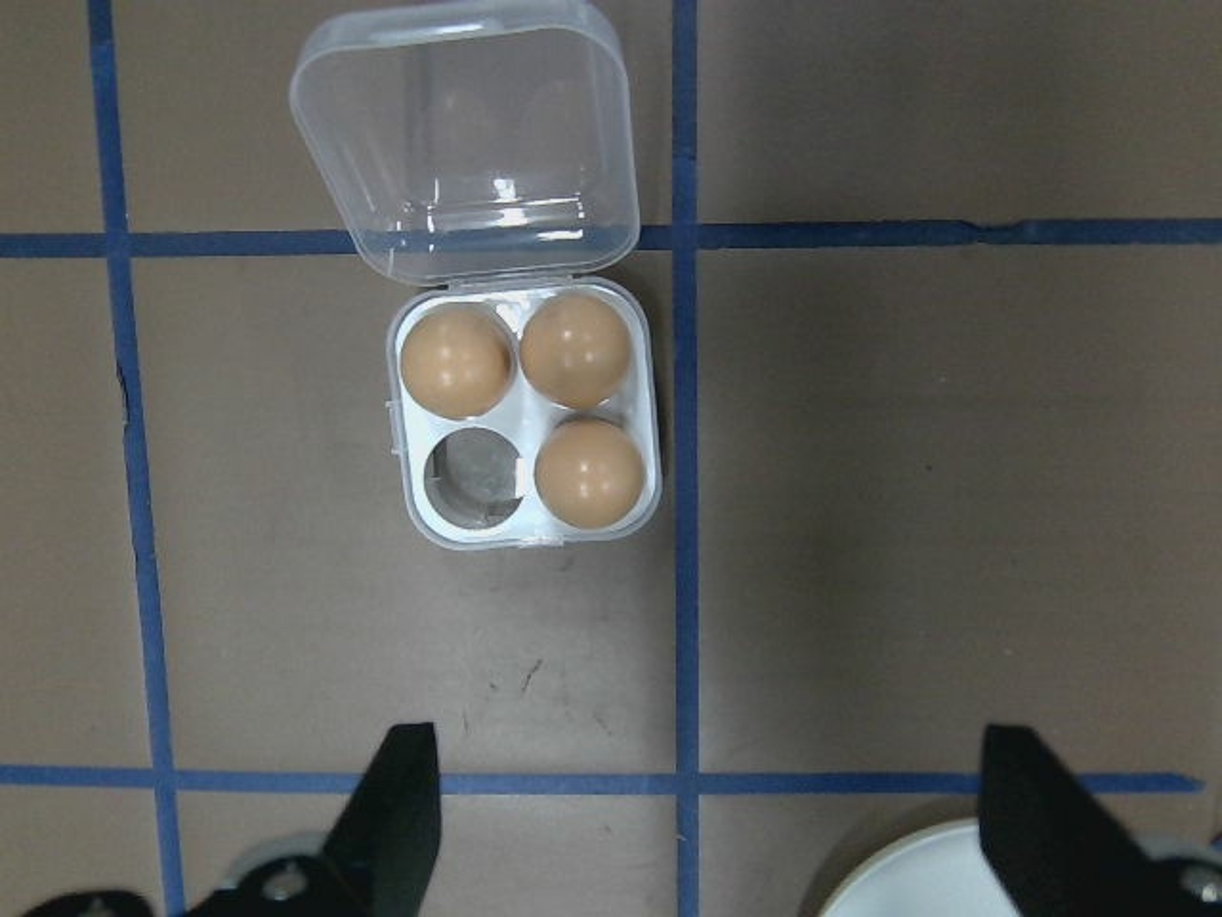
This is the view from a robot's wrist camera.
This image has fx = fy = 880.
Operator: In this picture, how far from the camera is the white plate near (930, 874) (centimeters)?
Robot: About 39 cm
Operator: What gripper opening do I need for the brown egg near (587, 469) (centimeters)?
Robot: About 4 cm
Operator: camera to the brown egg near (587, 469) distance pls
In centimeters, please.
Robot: About 32 cm
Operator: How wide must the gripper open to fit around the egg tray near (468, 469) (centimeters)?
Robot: About 10 cm
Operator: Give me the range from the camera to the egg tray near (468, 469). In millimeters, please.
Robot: About 366 mm
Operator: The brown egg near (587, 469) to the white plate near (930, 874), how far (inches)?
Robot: About 10 in
